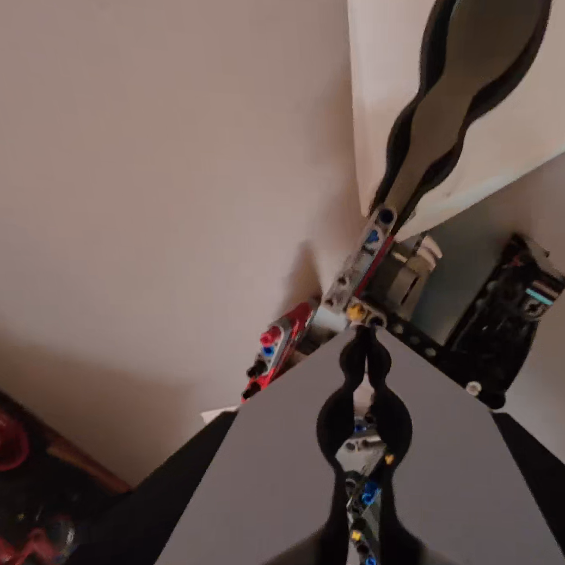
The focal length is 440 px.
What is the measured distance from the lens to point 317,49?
0.596 feet

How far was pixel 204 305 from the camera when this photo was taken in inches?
8.83

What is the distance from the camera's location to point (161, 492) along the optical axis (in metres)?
0.077

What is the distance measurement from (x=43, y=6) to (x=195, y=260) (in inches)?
3.83

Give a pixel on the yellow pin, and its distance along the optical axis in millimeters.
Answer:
(355, 309), 153 millimeters

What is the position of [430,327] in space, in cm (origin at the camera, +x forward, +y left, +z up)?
(20.3, -7.2, -2.2)

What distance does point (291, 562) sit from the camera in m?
0.060

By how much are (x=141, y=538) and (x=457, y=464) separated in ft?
0.183

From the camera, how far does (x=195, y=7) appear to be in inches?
7.39

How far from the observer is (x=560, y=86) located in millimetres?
98

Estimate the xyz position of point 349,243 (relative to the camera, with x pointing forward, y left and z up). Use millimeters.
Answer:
(200, -32, 16)

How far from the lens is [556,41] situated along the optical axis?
0.309 ft

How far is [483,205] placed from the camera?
18.2 centimetres
